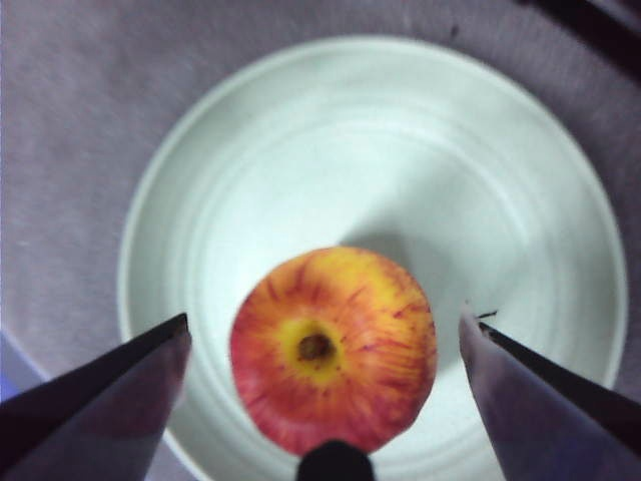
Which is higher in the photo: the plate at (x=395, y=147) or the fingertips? the plate at (x=395, y=147)
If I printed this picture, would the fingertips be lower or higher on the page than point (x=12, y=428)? higher
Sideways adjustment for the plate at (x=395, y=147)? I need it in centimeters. right by 2.9cm
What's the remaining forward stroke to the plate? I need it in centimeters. 8.1cm
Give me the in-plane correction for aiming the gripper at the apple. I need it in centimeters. right by 0.2cm and down by 0.8cm
